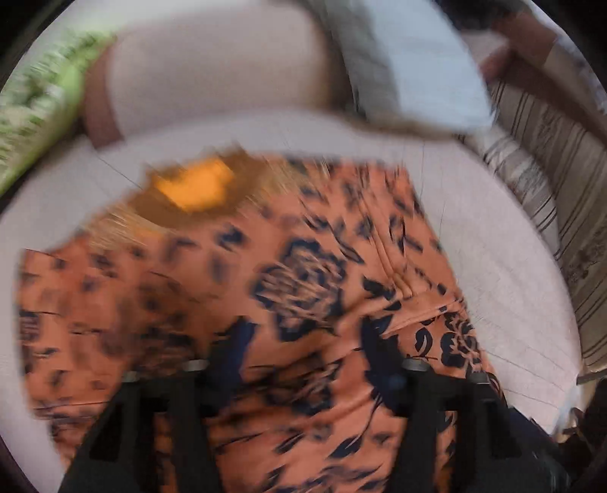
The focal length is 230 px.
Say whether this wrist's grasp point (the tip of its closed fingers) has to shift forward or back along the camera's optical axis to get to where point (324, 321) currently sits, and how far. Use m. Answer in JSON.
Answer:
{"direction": "forward", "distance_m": 0.043}

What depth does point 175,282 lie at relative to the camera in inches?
6.64

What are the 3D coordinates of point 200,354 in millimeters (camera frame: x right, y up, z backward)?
(-75, -69, -149)

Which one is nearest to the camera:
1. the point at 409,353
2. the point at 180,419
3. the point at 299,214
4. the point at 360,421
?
the point at 180,419

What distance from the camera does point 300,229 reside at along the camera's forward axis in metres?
0.206

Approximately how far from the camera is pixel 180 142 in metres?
0.270

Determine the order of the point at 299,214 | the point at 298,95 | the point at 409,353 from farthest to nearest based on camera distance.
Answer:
the point at 298,95 → the point at 299,214 → the point at 409,353

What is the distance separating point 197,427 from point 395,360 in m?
0.074

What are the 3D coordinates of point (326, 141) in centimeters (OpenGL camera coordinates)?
(3.2, 16.5, -29.6)

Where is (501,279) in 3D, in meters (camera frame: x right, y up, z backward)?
(0.260, -0.026, -0.225)

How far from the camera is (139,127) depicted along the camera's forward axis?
0.921 ft

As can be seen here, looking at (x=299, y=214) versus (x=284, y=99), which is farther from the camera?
(x=284, y=99)

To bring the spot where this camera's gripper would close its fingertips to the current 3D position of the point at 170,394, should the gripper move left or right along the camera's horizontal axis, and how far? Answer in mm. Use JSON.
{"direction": "left", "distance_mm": 44}

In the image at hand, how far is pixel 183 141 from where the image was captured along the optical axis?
0.892ft

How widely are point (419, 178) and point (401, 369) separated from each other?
285 mm

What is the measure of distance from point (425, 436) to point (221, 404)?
65mm

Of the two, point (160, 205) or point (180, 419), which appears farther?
point (160, 205)

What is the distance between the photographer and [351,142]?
0.302m

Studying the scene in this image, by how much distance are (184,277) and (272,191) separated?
0.114m

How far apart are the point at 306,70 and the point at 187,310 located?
15.40 inches

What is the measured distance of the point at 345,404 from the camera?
0.447 feet

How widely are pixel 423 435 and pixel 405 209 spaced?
0.773ft

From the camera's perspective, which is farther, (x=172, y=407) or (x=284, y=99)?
(x=284, y=99)

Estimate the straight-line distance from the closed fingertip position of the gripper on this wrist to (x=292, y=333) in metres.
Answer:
0.042

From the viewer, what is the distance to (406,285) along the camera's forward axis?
19.5cm

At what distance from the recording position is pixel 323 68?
29.9 centimetres

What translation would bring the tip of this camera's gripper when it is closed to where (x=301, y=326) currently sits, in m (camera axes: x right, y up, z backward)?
(-0.002, -0.015, -0.039)
